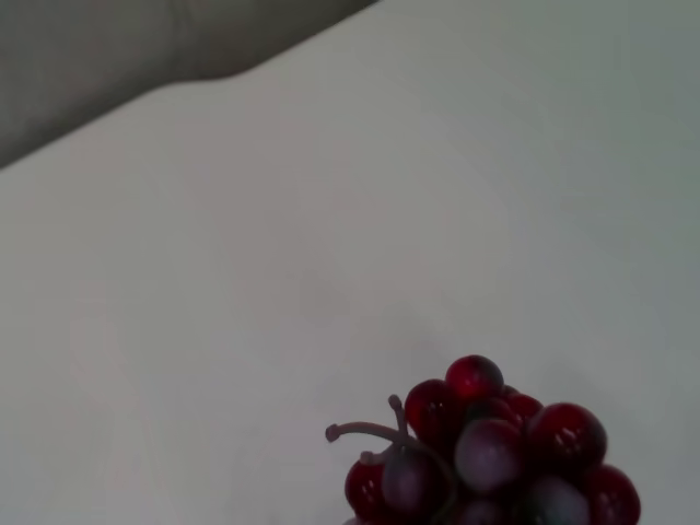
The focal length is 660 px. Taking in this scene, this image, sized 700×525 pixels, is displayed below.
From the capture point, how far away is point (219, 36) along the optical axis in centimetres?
39.7

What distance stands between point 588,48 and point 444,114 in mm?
88

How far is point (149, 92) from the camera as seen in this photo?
1.325 feet

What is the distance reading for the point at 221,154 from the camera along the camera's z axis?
381mm

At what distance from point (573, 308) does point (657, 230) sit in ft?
0.185

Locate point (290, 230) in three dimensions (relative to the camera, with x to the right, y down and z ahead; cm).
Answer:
(-2.8, -1.9, 35.1)

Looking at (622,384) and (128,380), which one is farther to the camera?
(128,380)

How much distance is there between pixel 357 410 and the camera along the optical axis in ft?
0.976

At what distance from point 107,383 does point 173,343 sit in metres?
0.036

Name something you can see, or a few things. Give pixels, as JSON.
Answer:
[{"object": "grape", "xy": [481, 461]}]

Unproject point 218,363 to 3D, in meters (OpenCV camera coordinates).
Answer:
(-0.060, 0.048, 0.322)

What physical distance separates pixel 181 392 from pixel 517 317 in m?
0.162

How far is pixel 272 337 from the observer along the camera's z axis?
32.3 centimetres

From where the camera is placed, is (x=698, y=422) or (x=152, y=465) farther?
(x=152, y=465)

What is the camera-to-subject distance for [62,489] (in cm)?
30.6

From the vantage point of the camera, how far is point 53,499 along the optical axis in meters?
0.305

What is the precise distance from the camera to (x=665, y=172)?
0.325m

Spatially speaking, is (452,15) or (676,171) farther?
(452,15)
